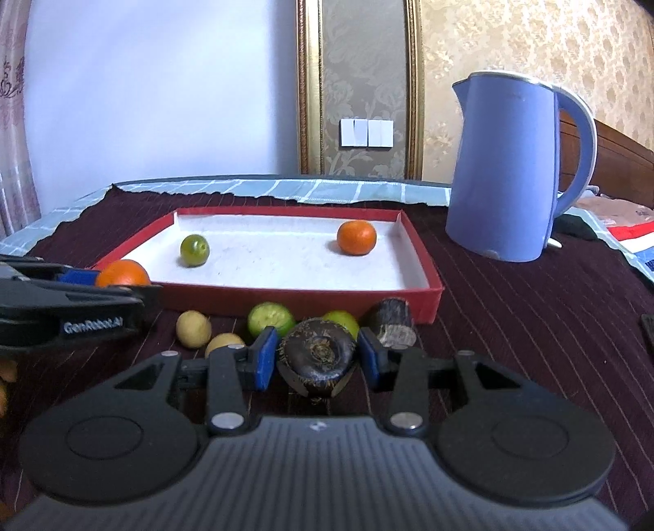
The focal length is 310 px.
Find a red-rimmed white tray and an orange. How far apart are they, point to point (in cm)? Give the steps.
Red-rimmed white tray: pixel (282, 255), depth ≈ 34.1 cm
Orange: pixel (357, 237), depth ≈ 32.2 cm
Offset in the image plane ≈ 8.4 cm
Depth offset = 34.1 - 32.2 = 1.9 cm
Straight-line distance = √(offset in the image plane² + depth offset²) = √(8.4² + 1.9²) = 8.6 cm
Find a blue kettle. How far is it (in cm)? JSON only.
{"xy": [505, 201], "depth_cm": 30.6}
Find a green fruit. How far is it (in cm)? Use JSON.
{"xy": [194, 249], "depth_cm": 30.8}
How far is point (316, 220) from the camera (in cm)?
39.1
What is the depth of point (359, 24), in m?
0.76
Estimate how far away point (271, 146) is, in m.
1.00
